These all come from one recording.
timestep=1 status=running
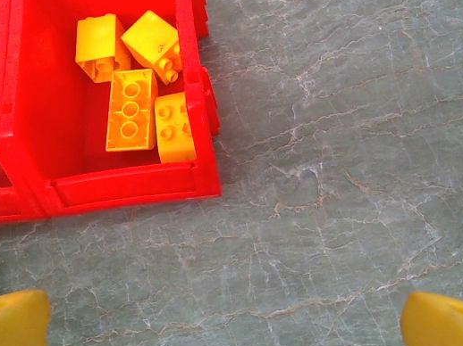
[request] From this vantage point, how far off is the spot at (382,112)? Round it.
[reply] 26 cm.
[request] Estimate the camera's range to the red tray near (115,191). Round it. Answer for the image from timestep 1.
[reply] 22 cm.
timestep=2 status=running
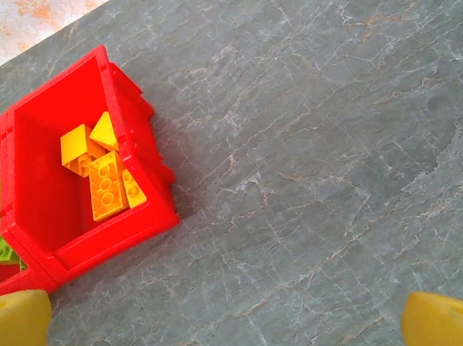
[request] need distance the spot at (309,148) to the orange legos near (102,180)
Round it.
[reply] 19 cm.
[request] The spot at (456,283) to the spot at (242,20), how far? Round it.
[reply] 31 cm.
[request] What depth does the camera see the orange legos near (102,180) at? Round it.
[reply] 33 cm.
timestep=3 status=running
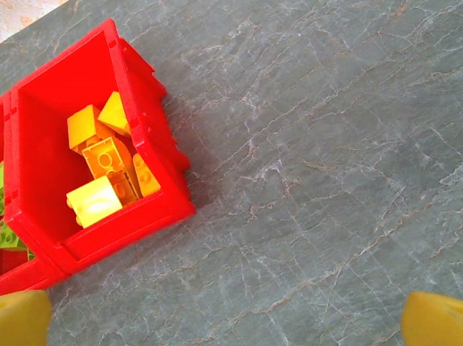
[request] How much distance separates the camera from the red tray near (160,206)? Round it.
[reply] 25 cm.
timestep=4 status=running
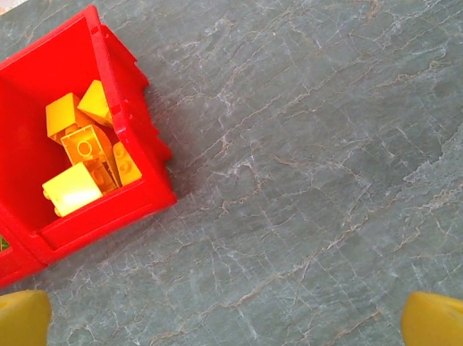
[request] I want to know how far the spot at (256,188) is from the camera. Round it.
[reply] 27 cm.
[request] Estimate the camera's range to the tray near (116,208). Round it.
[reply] 25 cm.
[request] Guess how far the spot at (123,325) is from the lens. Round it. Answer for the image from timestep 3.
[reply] 28 cm.
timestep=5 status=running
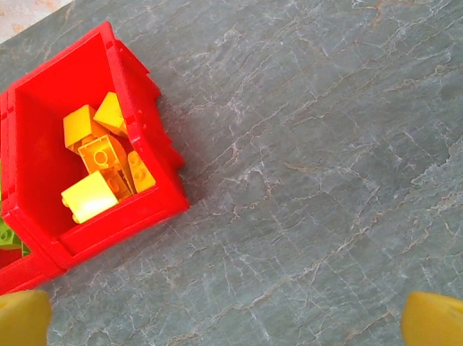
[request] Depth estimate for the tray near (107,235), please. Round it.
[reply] 27 cm.
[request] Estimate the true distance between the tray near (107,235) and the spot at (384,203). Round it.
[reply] 21 cm.
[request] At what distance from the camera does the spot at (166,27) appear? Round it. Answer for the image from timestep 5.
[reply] 40 cm.
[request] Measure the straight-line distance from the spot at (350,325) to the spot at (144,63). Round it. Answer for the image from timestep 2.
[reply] 35 cm.
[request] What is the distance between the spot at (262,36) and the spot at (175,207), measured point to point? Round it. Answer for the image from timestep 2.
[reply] 20 cm.
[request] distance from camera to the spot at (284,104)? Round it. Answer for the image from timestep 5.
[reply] 30 cm.
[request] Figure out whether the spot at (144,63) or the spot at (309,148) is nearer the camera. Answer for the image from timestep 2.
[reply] The spot at (309,148).
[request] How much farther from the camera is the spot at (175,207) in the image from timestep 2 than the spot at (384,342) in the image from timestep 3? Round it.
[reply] 11 cm.
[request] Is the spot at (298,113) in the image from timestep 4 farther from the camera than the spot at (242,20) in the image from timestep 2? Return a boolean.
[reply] False
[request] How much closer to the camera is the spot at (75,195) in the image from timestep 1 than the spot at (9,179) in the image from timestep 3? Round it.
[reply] 5 cm.
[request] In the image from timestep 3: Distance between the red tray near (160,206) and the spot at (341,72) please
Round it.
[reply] 18 cm.
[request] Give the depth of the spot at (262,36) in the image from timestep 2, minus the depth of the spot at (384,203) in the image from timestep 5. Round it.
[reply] 12 cm.
